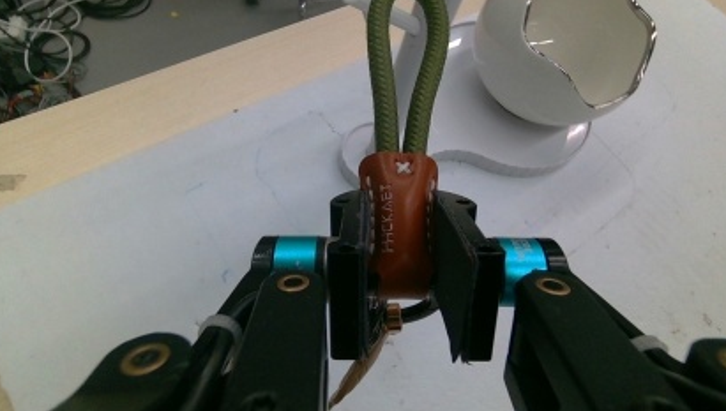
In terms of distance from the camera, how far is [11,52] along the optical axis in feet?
3.166

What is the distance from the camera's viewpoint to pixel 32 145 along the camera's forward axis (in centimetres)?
28.3

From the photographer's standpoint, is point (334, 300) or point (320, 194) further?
point (320, 194)

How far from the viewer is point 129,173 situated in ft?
0.878

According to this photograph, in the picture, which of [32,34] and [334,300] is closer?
[334,300]

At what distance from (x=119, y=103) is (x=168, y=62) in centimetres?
88.4

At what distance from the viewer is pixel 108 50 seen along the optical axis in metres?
1.040

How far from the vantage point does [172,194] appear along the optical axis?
0.873 feet

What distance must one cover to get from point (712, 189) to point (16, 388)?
1.800ft

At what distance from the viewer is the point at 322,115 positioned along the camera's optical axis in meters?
0.314

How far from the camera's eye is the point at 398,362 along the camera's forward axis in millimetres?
245

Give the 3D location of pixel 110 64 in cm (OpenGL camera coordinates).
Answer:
(-68.7, 38.5, -102.4)

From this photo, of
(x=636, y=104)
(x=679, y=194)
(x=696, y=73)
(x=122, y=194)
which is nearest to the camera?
(x=122, y=194)

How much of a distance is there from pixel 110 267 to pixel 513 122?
1.053 feet

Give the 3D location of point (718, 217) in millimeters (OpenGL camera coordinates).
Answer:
(318, -11, -342)

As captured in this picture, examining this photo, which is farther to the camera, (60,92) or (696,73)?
(60,92)

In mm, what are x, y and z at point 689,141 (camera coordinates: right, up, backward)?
(325, 63, -379)

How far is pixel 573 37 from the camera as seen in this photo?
0.328 meters

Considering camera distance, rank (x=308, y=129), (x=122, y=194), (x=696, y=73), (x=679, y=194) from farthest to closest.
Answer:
1. (x=696, y=73)
2. (x=679, y=194)
3. (x=308, y=129)
4. (x=122, y=194)

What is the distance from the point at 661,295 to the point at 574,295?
0.309 meters

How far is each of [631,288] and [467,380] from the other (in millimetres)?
157

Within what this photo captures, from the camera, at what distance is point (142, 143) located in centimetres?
29.8

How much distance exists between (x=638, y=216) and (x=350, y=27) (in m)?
0.320
